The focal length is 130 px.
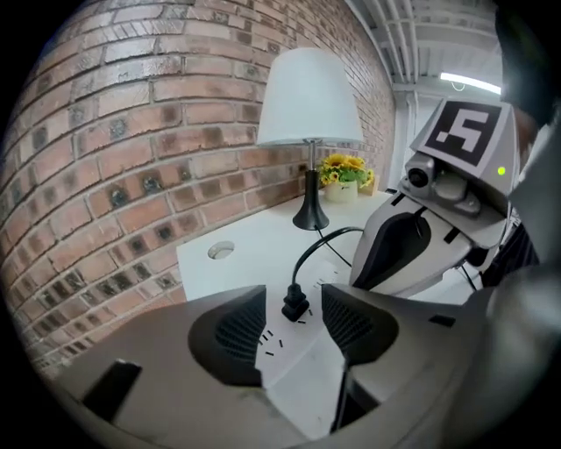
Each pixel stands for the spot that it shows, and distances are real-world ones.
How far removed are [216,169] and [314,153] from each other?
226 mm

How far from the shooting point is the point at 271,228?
322 millimetres

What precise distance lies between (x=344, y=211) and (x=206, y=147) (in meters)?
0.40

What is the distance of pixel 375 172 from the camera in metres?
1.43

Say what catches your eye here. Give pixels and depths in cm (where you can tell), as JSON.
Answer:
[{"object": "power strip", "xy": [299, 367]}, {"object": "lamp", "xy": [309, 96]}, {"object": "black plug", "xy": [295, 307], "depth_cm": 10.9}]

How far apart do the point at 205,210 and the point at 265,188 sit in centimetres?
18.5

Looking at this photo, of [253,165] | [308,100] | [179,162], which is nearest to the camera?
[308,100]

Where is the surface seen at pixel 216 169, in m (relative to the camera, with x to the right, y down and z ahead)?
(-0.174, -0.119, 0.277)

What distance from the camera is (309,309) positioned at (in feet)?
0.41

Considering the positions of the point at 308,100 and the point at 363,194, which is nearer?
the point at 308,100

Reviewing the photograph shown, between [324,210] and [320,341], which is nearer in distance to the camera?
[320,341]

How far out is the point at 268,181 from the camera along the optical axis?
400 mm

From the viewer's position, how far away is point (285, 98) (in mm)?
154

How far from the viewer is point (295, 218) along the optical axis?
0.34 metres

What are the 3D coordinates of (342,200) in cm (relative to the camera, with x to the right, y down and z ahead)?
(18.2, -6.9, 43.8)

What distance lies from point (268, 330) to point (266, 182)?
368 mm

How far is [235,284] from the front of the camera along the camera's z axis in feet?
0.59

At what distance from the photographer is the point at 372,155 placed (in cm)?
113.7
